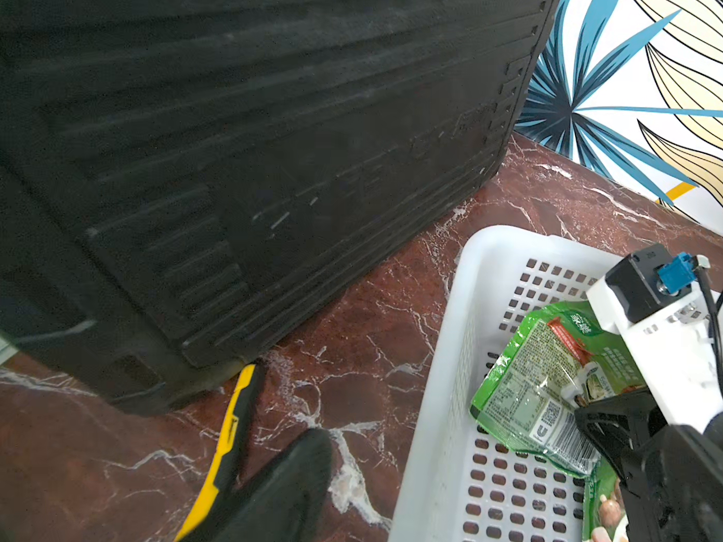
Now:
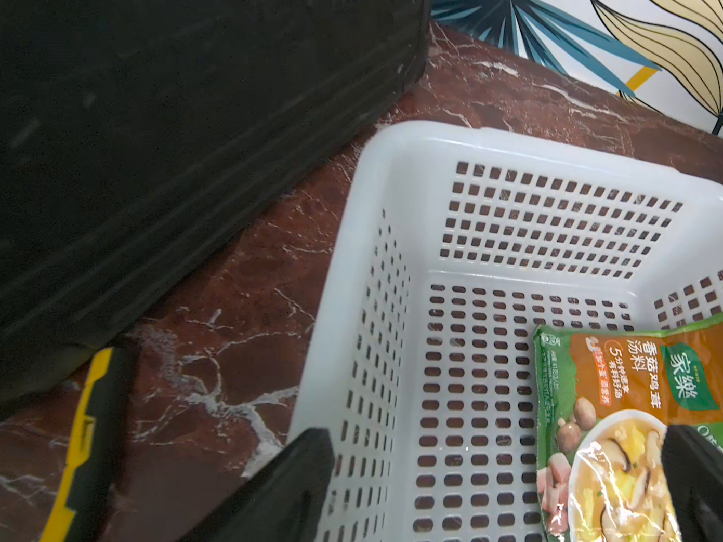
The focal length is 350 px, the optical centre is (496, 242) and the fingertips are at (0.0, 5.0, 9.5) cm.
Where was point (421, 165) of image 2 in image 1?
[501, 258]
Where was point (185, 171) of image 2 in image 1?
[338, 243]
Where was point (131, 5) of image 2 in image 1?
[352, 148]
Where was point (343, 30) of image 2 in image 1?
[453, 150]
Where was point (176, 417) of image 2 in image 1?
[286, 429]
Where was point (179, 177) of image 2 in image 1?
[334, 247]
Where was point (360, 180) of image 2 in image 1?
[462, 268]
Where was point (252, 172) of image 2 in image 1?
[372, 244]
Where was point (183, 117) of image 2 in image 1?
[351, 209]
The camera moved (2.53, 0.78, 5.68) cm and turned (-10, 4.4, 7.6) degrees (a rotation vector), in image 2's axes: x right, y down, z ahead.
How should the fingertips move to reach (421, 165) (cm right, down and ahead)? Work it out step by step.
Same point in image 1: (501, 258)
Lens distortion: small
With the camera's turn undone = (501, 258) rotated by (10, -4.4, -7.6) degrees = (472, 198)
Parallax in x = 472 - 421 = 51 px
Pixels from centre = 472 - 496 = -24 px
Depth = (focal length * move right - pixels from centre * move ahead) / parallax = (350 * 2.53 - (-24) * 5.68) / 51 = (885.5 - (-136.32)) / 51 = 1021.82 / 51 = 20.0 cm
Right of the camera: about -4.3 cm
Down from the camera: about -4.1 cm
From the fingertips = (right, down, depth) - fingertips = (-4.3, -4.1, 20.0) - (0.0, 5.0, 9.5) = (-4.3, -9.1, 10.5) cm
Would closing now pinch that exact spot? no
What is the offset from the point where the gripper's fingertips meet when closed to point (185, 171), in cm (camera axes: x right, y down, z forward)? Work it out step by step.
Same point in image 1: (338, 243)
Lens distortion: small
With the camera's turn undone = (338, 243) rotated by (10, -4.4, -7.6) degrees = (300, 204)
Parallax in x = 300 - 185 = 115 px
Pixels from centre = 300 - 496 = -196 px
Depth = (focal length * move right - pixels from centre * move ahead) / parallax = (350 * 2.53 - (-196) * 5.68) / 115 = (885.5 - (-1113.28)) / 115 = 1998.78 / 115 = 17.4 cm
Right of the camera: about -15.5 cm
Down from the camera: about -3.3 cm
From the fingertips = (right, down, depth) - fingertips = (-15.5, -3.3, 17.4) - (0.0, 5.0, 9.5) = (-15.5, -8.3, 7.9) cm
Would closing now pinch that exact spot? no
